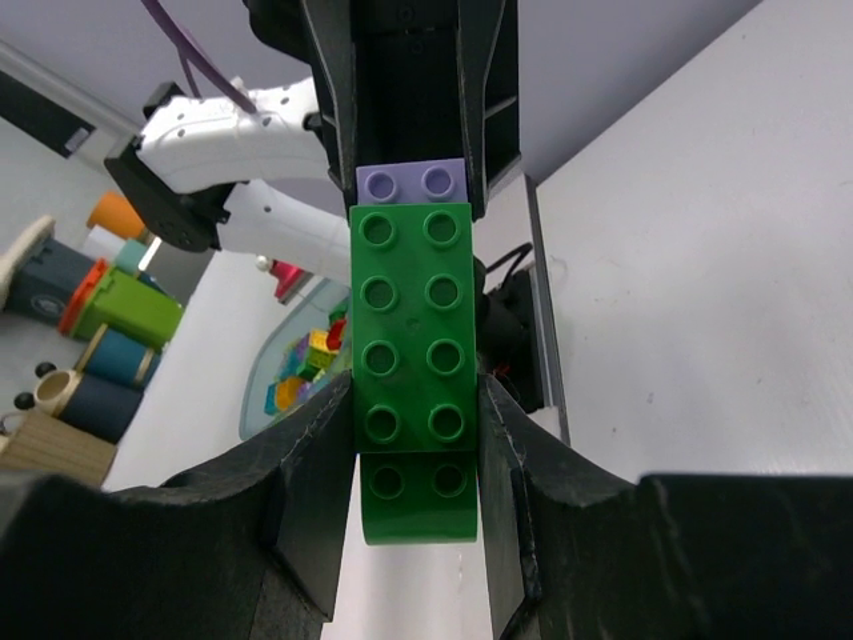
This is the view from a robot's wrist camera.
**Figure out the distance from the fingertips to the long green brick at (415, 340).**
0.026 meters.

